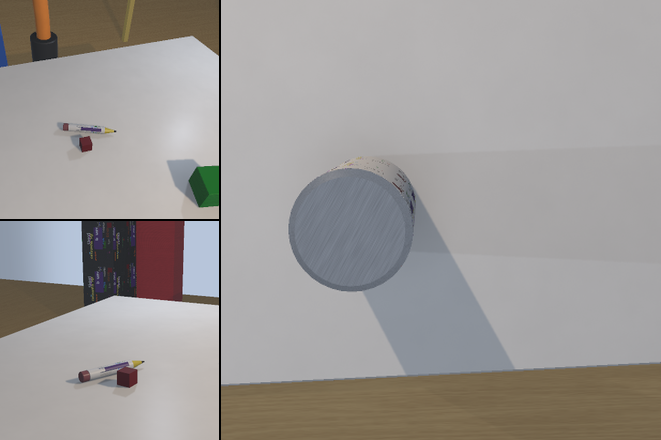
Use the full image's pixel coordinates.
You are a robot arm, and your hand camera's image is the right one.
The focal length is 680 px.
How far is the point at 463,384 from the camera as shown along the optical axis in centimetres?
132.4

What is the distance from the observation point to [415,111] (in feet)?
1.516

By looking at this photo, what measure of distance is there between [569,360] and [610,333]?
3.5 centimetres

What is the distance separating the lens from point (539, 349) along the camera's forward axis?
489 millimetres

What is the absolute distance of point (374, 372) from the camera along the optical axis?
489mm

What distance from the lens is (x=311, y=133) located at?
0.462 metres

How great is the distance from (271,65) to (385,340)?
0.209 m

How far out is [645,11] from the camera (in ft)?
1.497

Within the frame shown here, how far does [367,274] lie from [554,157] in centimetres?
17.9

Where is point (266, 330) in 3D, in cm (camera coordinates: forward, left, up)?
(48.2, 12.6, -8.0)

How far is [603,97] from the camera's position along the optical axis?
46.4cm

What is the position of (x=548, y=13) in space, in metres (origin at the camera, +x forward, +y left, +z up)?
(0.455, -0.072, 0.138)

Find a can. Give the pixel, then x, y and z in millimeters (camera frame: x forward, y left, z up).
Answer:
[354, 224], at (349, 45, -2)

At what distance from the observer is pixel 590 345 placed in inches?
19.28
